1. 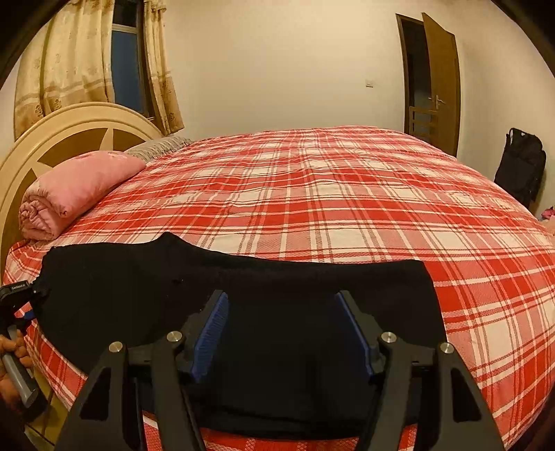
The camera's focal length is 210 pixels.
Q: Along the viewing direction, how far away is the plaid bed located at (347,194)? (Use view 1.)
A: 0.380 m
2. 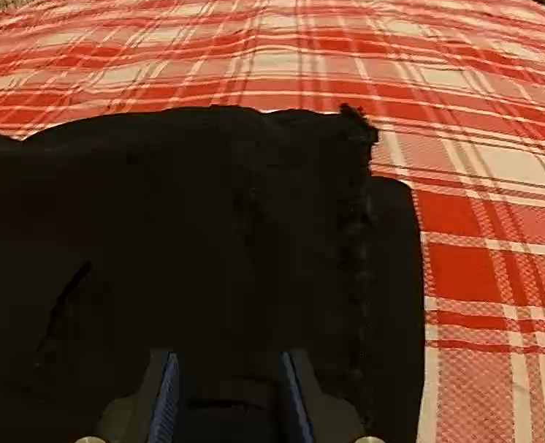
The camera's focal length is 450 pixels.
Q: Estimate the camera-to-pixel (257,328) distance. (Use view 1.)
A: 0.172 m
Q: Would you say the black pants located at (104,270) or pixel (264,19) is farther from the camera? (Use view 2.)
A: pixel (264,19)
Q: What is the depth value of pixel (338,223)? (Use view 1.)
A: 0.301 m
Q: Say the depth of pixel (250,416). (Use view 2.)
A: 0.118 m
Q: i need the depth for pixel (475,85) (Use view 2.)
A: 0.379 m
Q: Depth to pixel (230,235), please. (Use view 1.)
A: 0.315 m
